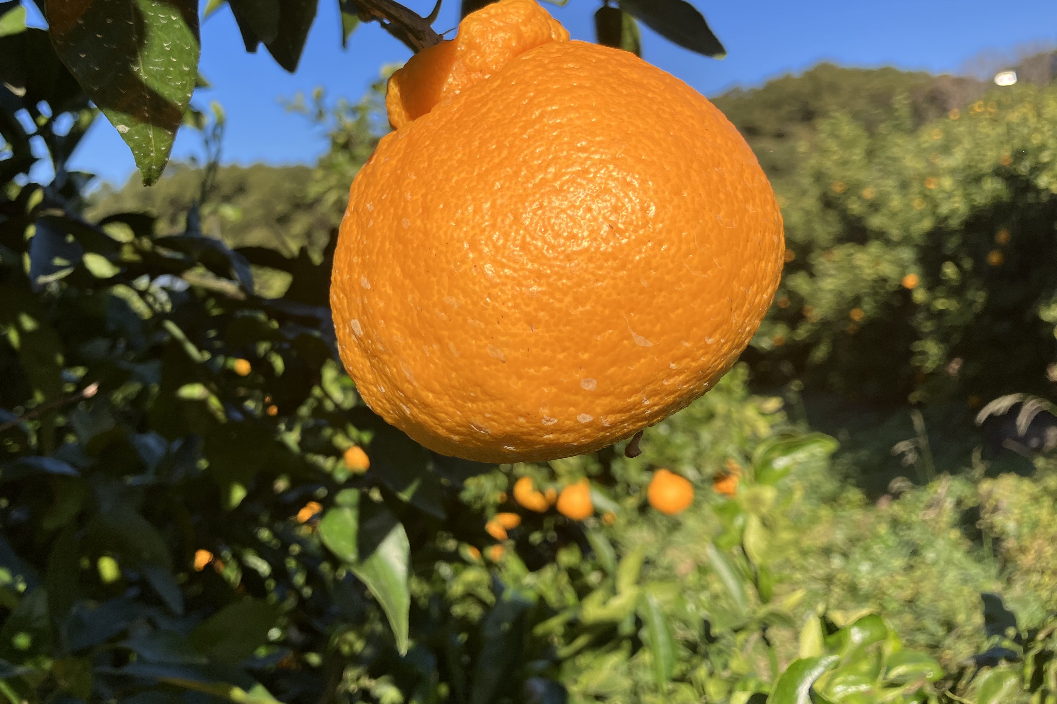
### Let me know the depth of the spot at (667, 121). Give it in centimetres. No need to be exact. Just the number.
21

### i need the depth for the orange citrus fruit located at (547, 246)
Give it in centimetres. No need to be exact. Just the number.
21

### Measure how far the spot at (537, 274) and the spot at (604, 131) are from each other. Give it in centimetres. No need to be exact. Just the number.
3

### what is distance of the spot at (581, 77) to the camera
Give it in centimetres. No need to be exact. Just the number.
22

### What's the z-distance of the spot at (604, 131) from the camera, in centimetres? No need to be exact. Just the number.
21

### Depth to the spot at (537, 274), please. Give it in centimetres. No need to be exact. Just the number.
21

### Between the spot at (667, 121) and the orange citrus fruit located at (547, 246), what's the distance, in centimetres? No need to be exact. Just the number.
4

